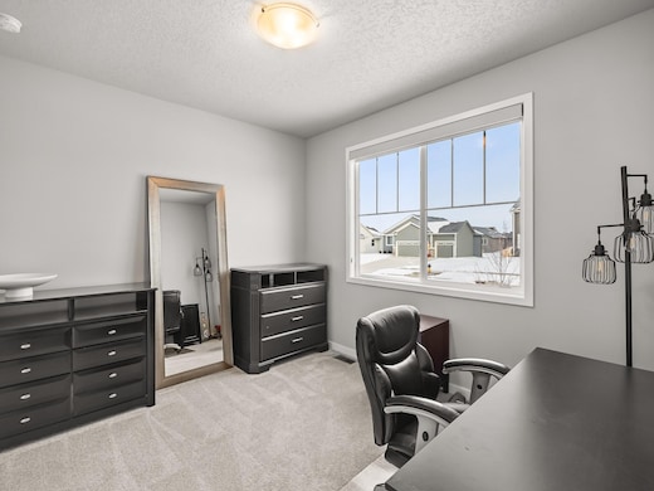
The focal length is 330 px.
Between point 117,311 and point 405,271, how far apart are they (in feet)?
9.06

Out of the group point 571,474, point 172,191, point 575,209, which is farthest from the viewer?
point 172,191

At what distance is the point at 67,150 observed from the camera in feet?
9.29

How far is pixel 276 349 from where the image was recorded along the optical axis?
3.64 m

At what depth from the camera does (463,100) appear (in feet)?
9.83

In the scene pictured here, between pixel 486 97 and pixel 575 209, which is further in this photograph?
pixel 486 97

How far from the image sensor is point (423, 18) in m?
2.18

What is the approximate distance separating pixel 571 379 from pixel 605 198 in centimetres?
136

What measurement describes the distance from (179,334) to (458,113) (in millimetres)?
3388

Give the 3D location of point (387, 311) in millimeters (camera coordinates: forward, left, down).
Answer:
(1947, -355, 387)

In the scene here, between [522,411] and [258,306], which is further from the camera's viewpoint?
[258,306]

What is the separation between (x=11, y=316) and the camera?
229 cm

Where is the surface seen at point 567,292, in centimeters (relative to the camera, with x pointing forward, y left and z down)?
(243, -174, 34)

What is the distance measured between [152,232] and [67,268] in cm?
74

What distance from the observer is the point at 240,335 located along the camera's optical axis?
364 centimetres

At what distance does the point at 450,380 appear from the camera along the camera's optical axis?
3053mm

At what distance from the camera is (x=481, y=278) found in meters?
3.04

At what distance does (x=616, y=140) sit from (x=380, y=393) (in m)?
2.25

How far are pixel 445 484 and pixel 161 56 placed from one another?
315 cm

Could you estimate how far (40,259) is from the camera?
2685 millimetres

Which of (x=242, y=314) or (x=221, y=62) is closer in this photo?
(x=221, y=62)

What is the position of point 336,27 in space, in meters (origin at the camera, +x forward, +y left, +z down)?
(2.25, -0.06, -1.46)

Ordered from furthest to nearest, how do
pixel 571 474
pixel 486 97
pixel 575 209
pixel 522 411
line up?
pixel 486 97 > pixel 575 209 > pixel 522 411 > pixel 571 474
